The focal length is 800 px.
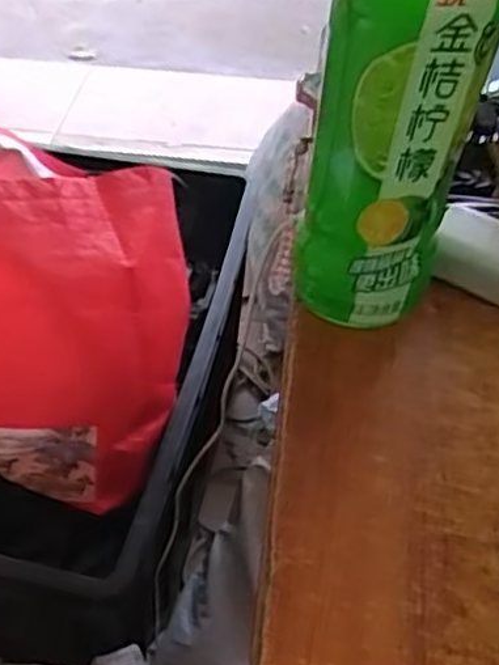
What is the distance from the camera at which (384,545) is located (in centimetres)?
30.5

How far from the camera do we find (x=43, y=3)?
83.22 inches

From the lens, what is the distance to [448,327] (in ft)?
1.302

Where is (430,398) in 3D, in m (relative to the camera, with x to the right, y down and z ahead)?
(0.078, 0.030, 0.363)

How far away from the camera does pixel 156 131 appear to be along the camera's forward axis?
73.21 inches

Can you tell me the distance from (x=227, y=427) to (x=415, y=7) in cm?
86.2

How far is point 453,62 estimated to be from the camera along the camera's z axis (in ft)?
0.991

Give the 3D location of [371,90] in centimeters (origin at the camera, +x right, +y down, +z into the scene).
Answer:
(4.3, -8.7, 31.2)

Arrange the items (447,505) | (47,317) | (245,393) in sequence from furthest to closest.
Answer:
(245,393) → (47,317) → (447,505)

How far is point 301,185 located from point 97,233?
0.203m

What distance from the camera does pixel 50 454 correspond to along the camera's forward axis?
0.664 m

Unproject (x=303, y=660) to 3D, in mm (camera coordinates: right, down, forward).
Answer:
(18, 112, 269)

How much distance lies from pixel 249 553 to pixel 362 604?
0.527 meters

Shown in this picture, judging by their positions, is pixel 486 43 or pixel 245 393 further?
pixel 245 393

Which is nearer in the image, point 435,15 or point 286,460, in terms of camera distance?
point 435,15

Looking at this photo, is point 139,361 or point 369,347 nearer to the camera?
point 369,347

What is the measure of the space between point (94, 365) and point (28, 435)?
83mm

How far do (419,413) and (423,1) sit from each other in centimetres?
16.1

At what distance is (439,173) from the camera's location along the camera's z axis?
0.337m

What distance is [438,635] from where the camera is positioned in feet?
0.922

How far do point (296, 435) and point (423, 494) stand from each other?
2.21 inches

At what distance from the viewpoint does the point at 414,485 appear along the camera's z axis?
327 mm

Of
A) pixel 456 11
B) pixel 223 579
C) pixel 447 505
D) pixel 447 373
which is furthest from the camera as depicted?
pixel 223 579
